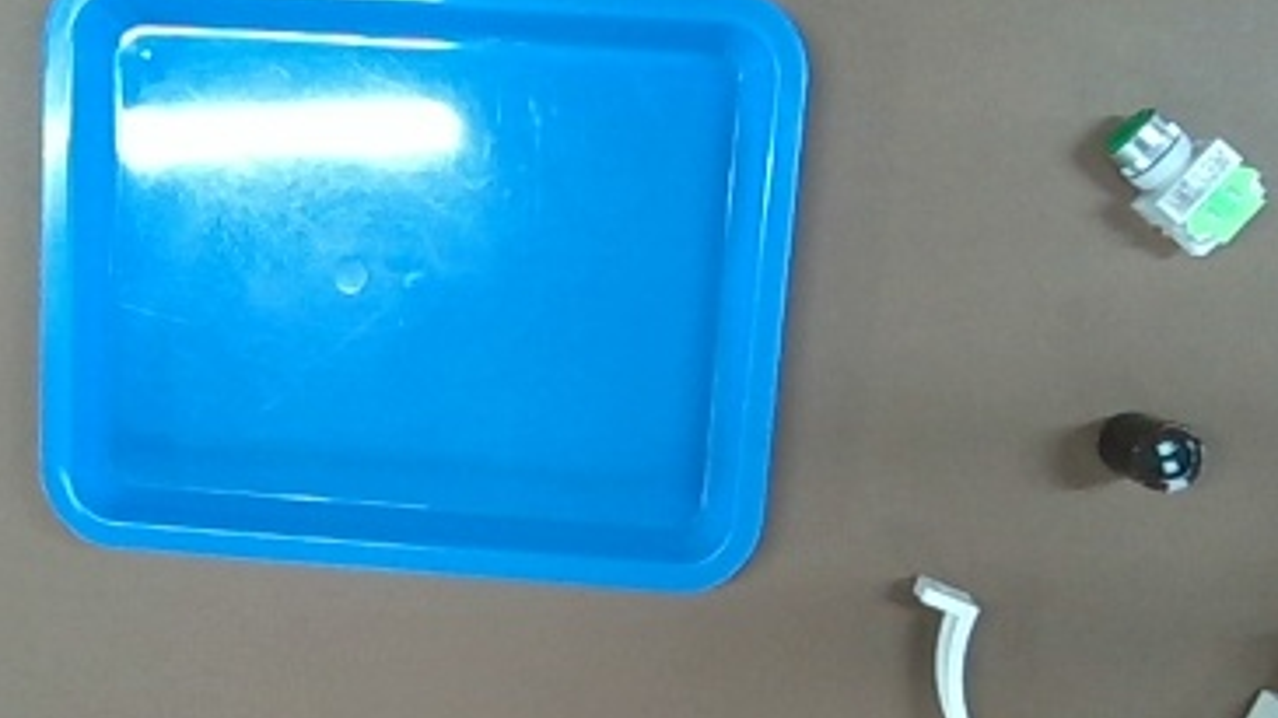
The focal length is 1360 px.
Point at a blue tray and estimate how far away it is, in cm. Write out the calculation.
Pixel: (421, 253)
Edge pixels: (42, 242), (783, 295)
Apparent size = √((783 − 42)² + (295 − 242)²) = 743 px
True size ≈ 33.2 cm
Depth = focal length × true size / apparent size = 1360 × 33.2 / 743 = 60.8 cm
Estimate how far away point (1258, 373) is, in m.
0.608
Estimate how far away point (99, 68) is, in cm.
60.9
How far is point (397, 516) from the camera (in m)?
0.639
